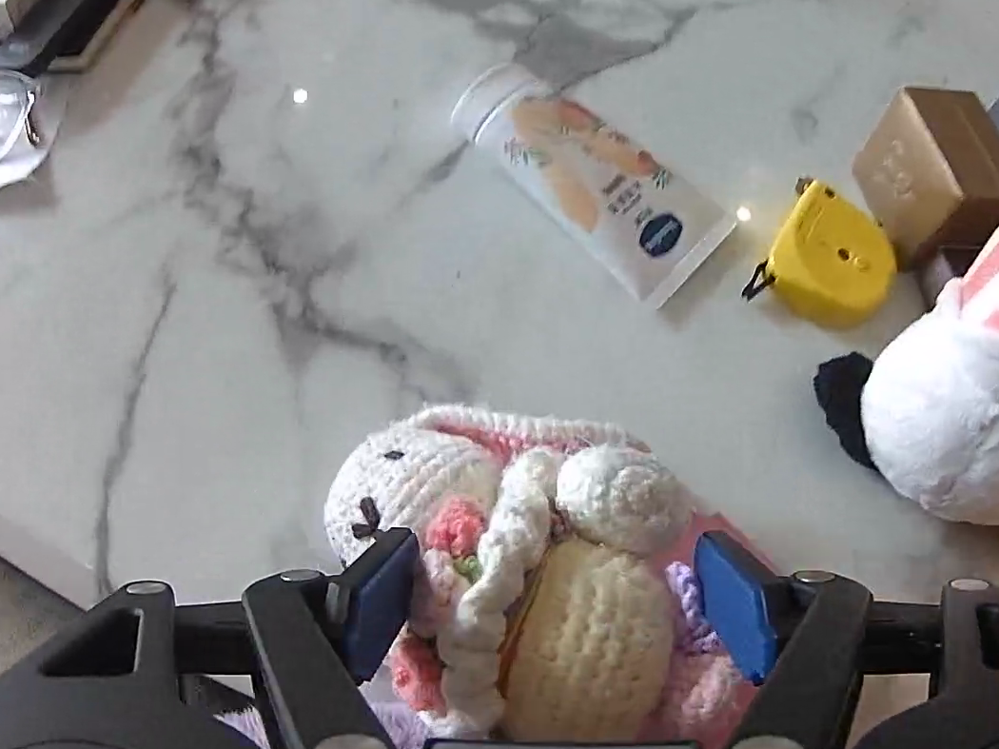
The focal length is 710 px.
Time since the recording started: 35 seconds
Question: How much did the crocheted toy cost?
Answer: I can't tell its price from the photo.

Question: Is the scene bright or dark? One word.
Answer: Bright

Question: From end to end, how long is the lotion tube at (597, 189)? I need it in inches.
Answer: Approximately 4.6 inches

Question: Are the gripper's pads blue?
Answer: Yes, they're blue.

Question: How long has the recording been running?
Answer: It has been running for 35 seconds.

